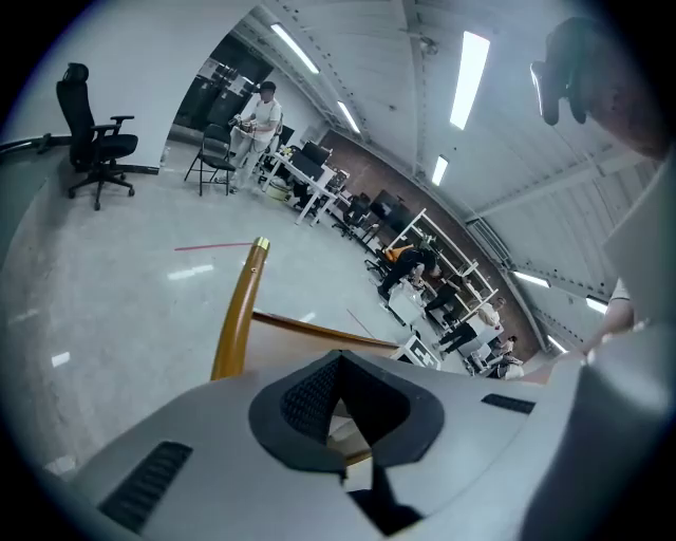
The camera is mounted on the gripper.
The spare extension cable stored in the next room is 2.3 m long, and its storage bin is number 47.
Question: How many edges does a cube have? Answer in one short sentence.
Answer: A cube has 12 edges.

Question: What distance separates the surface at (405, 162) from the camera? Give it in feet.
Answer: approx. 13.0 feet

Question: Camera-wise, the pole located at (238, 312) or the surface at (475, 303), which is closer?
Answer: the pole located at (238, 312)

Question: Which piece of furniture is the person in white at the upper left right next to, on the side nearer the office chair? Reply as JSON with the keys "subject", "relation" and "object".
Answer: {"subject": "person in white", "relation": "next to", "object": "black folding chair"}

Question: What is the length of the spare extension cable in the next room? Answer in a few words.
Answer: 2.3 m

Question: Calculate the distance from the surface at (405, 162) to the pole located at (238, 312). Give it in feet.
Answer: approx. 18.0 feet

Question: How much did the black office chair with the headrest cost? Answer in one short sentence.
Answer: I can't tell the chair's price from the photo.

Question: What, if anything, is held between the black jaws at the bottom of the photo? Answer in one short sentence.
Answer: Nothing is clearly held between the jaws, which look open.

